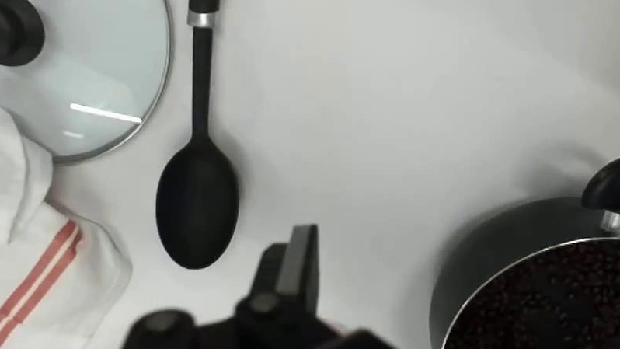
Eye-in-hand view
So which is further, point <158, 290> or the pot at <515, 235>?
The farther one is point <158, 290>.

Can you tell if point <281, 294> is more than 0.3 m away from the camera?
No.

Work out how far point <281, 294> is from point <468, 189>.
roughly 0.427 m

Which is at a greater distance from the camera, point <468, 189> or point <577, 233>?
Point <468, 189> is the farther one.

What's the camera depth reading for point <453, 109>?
Depth: 0.496 m.

